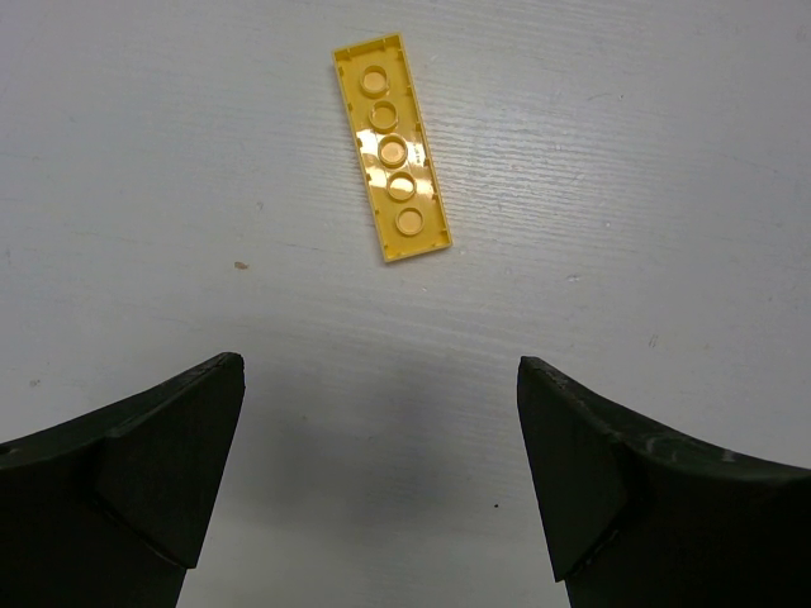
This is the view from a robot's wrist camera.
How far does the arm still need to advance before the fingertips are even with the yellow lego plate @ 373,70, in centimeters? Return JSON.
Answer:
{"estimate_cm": 13.7}
